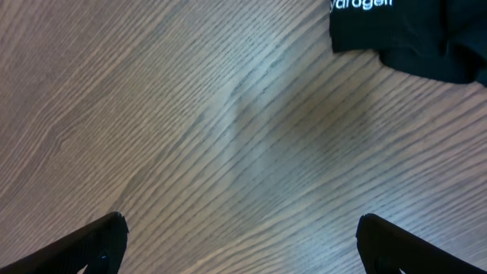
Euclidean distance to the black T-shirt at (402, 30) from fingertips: 182 millimetres.
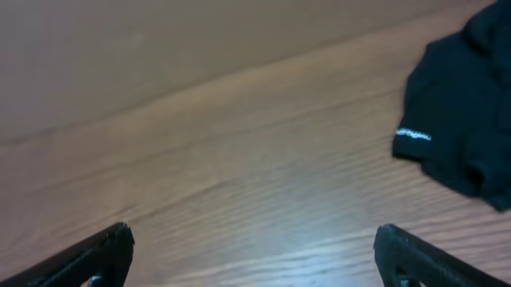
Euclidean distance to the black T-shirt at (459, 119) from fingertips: 375 millimetres.
